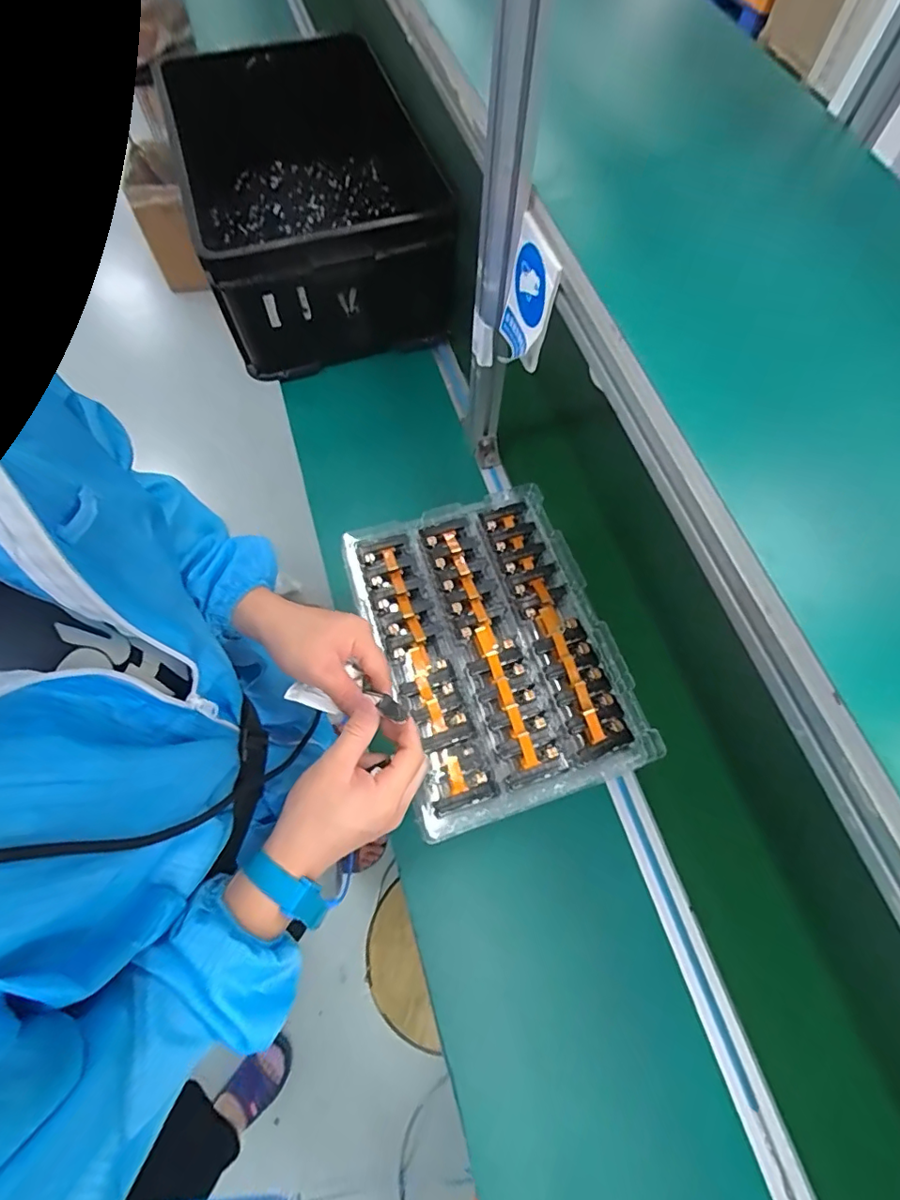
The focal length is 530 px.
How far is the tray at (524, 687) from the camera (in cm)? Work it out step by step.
Edge pixels: (441, 508), (547, 803)
Real size ≈ 38.3 cm
Size in pixels = √((547 − 441)² + (803 − 508)²) = 313 px
Distance from the camera = focal length × real size ÷ size in pixels = 530 × 38.3 ÷ 313 = 64.9 cm
